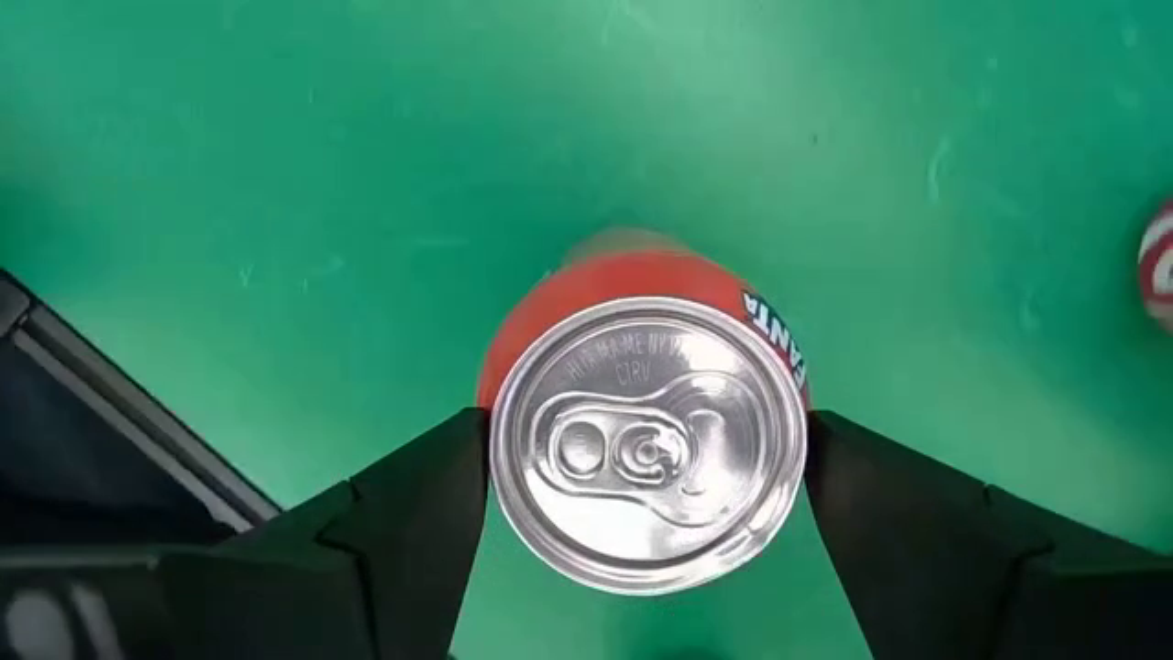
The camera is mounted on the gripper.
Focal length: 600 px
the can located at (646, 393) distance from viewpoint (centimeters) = 10
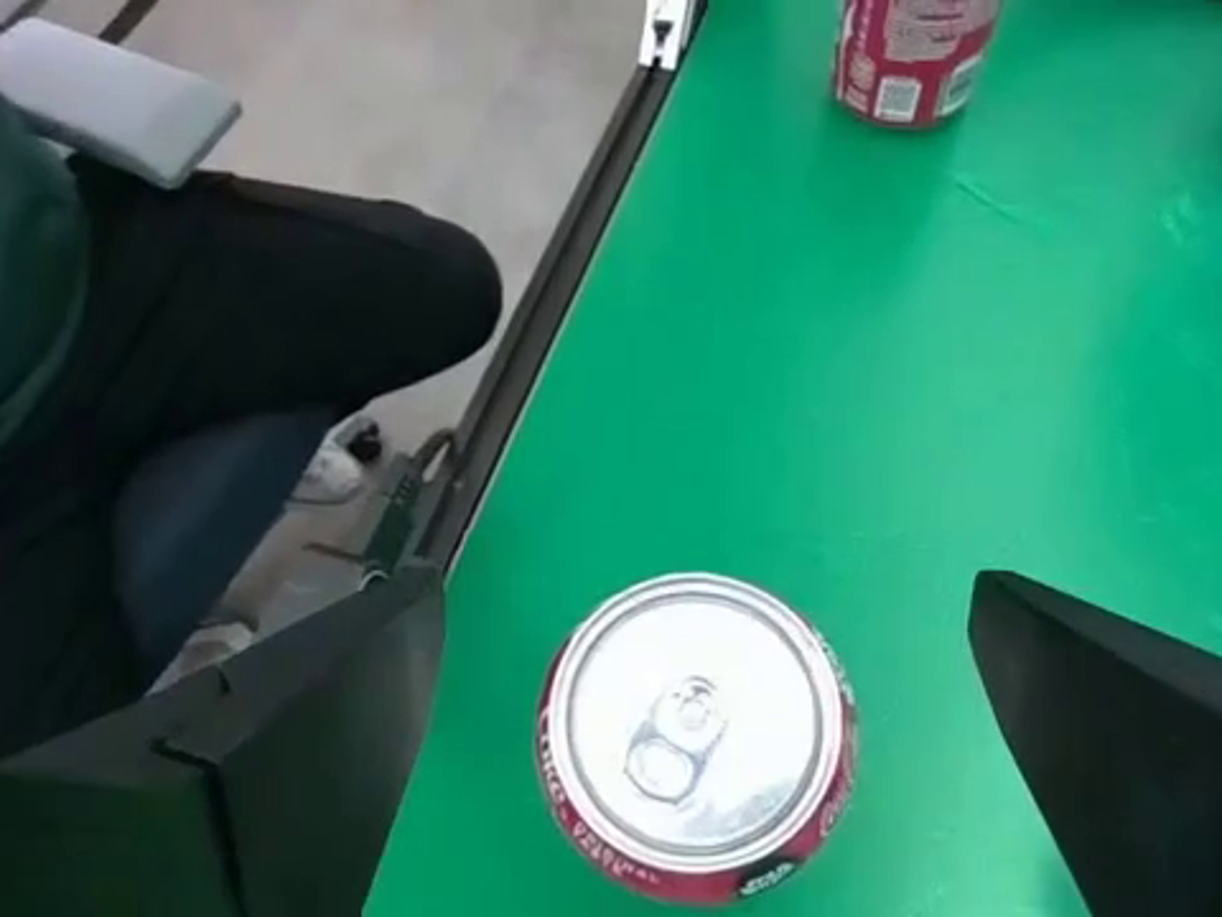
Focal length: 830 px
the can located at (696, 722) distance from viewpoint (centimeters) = 15
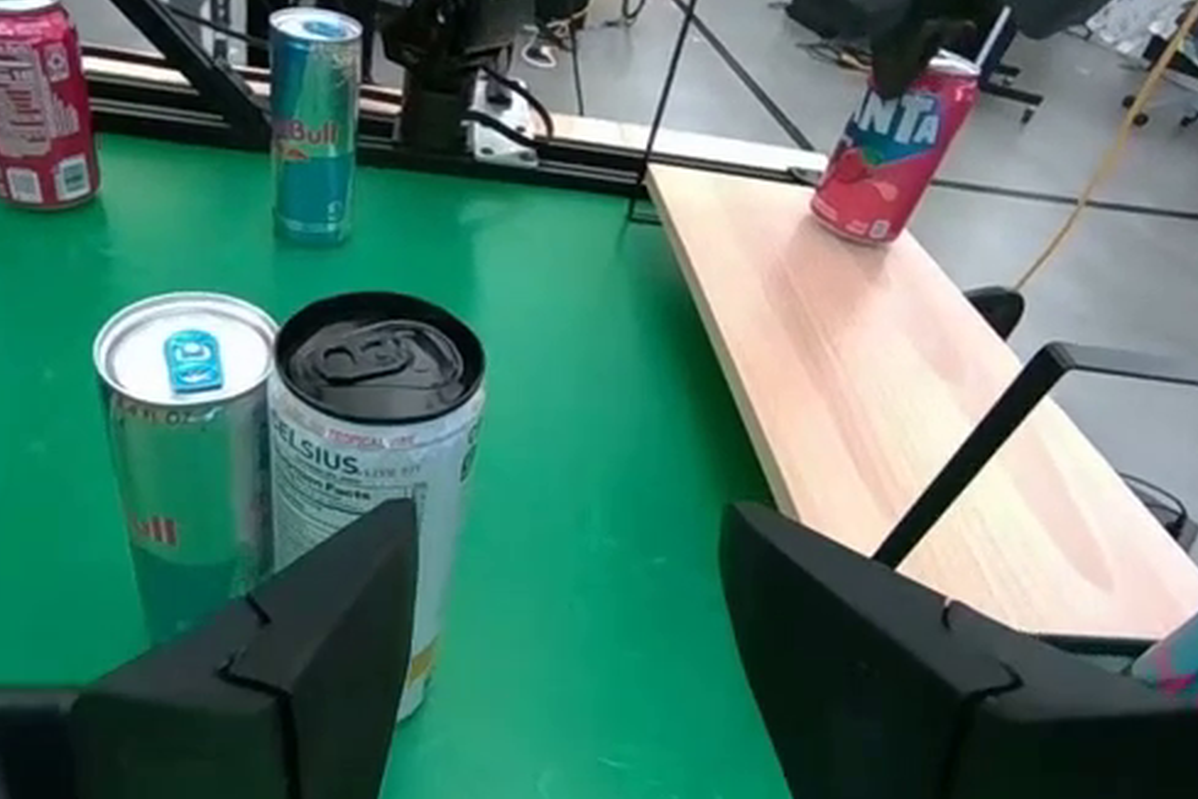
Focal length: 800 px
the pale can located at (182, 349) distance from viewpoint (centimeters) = 23
